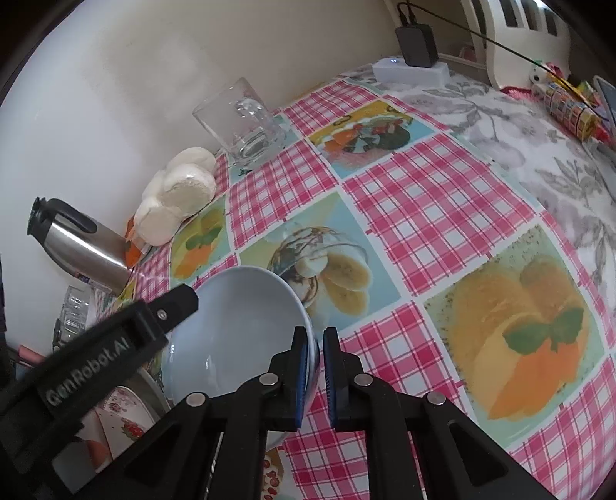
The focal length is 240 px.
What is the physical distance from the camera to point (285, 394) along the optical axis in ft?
0.238

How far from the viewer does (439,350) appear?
12.2cm

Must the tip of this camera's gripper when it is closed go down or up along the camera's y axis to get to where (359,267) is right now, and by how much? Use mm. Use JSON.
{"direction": "up", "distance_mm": 40}

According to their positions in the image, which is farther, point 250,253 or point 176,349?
point 250,253

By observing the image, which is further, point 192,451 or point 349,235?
point 349,235

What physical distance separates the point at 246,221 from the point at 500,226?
23.9 cm

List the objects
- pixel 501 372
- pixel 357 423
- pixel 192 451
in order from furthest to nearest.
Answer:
pixel 501 372 > pixel 357 423 > pixel 192 451

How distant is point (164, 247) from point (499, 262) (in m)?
0.423

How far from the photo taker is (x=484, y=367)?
104mm

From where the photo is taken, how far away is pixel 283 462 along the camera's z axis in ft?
0.425

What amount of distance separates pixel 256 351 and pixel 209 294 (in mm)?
59

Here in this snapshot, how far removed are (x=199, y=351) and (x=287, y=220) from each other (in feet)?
0.459

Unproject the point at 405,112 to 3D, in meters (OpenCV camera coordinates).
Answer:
(0.110, -0.187, 0.218)

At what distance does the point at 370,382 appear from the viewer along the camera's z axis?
7.4 centimetres

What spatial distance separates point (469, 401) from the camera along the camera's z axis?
10.0 centimetres

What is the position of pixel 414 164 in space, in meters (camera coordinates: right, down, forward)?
(0.092, -0.096, 0.183)

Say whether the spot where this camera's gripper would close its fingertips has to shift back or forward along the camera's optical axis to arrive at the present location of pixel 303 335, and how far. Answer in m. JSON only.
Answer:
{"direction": "back", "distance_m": 0.021}

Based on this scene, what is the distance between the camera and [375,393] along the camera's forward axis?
0.068 m

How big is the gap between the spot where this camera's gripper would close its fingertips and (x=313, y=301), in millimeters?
47

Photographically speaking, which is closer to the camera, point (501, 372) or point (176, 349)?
point (501, 372)

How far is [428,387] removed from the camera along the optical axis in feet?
0.380

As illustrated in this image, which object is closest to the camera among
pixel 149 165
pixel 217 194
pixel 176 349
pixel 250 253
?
pixel 176 349

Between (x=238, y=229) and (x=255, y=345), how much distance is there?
142 millimetres

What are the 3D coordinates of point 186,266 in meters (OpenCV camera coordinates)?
(-0.160, -0.006, 0.272)

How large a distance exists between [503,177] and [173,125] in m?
0.543

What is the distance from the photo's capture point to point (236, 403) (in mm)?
63

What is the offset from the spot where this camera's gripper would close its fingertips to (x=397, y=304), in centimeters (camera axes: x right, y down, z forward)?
(5.4, -1.5, 1.6)
